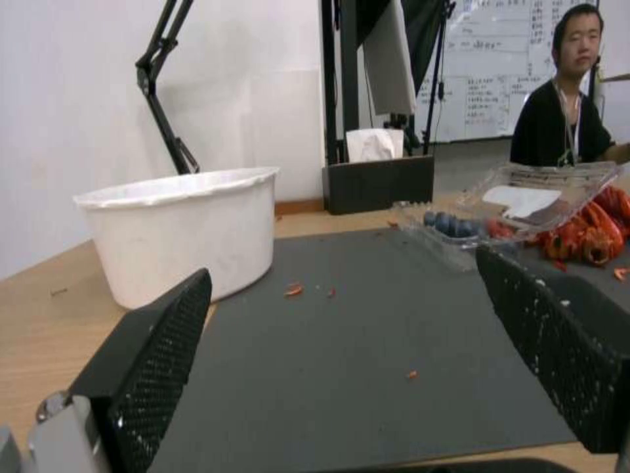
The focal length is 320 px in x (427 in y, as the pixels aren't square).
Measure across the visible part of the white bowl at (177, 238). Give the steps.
Actual size: about 17.9 cm
Edges: (97, 248), (273, 228)
Size in pixels = sqrt((273 - 97)^2 + (248 - 228)^2) = 177 px
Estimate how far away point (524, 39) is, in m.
2.451
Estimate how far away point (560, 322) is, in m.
0.078
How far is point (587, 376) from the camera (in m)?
0.071
